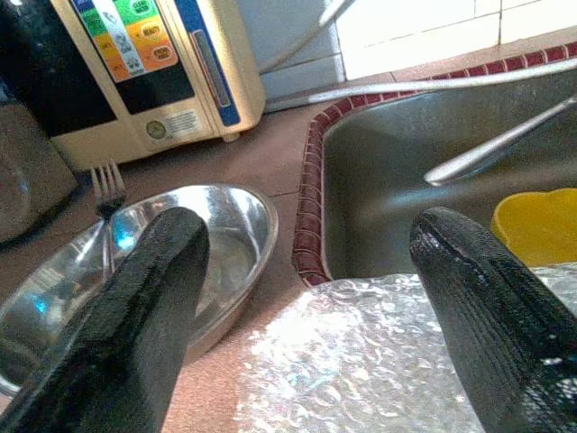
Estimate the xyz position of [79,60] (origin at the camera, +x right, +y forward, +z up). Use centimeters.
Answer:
(-19.6, 33.5, 14.5)

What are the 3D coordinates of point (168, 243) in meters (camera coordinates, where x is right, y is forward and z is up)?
(-0.028, 0.082, -0.006)

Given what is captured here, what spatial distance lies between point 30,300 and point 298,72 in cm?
40.9

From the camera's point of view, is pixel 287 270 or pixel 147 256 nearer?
pixel 147 256

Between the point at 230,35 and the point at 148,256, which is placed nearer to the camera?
the point at 148,256

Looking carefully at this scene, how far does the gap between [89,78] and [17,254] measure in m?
0.175

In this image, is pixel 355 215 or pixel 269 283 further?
pixel 355 215

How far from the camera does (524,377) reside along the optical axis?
2.37 inches

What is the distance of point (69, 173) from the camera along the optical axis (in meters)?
0.385

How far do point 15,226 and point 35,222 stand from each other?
18mm

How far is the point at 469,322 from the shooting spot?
0.074 m

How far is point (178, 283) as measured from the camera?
0.259 feet

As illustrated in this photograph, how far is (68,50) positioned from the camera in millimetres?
330

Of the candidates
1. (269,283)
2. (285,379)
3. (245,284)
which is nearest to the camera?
(285,379)

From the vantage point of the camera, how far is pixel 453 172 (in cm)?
45.7

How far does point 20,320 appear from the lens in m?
0.198

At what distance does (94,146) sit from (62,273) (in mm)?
201

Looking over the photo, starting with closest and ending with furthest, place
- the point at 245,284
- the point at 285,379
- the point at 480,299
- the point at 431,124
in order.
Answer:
the point at 480,299
the point at 285,379
the point at 245,284
the point at 431,124

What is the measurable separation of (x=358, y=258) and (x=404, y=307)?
274mm

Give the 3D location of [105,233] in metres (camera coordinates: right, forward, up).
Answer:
(-0.128, 0.251, -0.011)

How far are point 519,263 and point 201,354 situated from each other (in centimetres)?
15.0

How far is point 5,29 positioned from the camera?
32.4cm

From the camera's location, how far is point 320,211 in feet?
0.909
